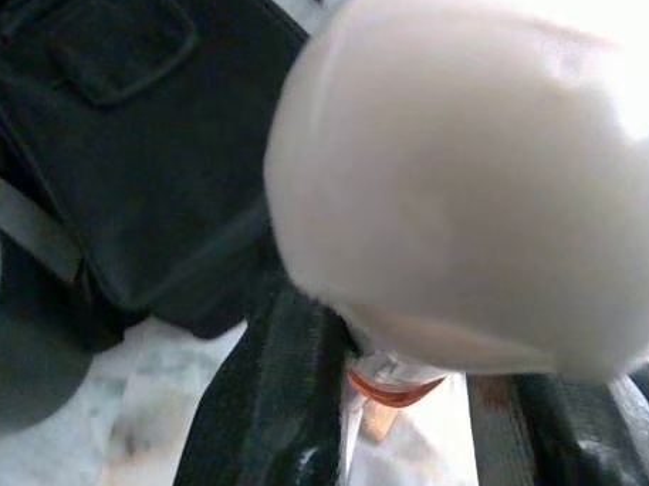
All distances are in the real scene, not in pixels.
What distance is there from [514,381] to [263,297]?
0.107 feet

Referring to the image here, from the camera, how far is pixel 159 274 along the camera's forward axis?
59.9cm

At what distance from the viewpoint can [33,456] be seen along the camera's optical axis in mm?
815

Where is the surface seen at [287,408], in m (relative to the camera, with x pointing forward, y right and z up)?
(0.062, -0.004, -0.017)

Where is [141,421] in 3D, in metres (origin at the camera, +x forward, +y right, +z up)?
(0.813, -0.250, -0.244)

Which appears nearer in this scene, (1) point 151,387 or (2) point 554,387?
(2) point 554,387

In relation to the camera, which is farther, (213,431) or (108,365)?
(108,365)

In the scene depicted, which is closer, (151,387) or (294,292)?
(294,292)

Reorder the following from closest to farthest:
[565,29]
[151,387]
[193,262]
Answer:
1. [565,29]
2. [193,262]
3. [151,387]

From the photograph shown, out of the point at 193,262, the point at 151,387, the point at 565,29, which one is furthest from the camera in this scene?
the point at 151,387

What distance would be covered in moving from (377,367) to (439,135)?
0.126ft

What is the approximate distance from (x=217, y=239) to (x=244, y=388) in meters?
0.553

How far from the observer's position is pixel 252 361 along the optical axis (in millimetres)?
67

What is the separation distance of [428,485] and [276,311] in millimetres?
728

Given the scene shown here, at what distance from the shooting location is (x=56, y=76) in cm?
74.5

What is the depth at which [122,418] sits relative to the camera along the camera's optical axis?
81.9 cm

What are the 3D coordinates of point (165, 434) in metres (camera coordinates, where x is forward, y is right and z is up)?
(0.802, -0.214, -0.258)

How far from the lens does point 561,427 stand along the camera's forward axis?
6.1 centimetres

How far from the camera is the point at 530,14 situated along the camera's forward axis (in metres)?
0.058

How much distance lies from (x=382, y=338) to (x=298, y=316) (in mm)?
12

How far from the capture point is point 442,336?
2.47 inches

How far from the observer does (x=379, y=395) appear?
0.298 feet

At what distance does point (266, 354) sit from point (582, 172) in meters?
0.040
